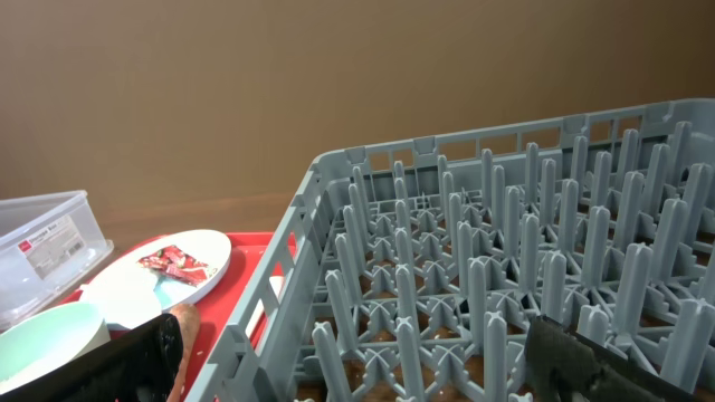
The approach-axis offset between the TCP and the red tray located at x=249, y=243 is 36.7 cm.
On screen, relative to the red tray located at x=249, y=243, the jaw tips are lower.
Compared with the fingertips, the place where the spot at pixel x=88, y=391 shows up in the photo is lower.
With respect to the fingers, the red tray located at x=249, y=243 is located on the left.
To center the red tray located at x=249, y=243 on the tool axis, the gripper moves 15.0 cm to the left and 19.8 cm down.
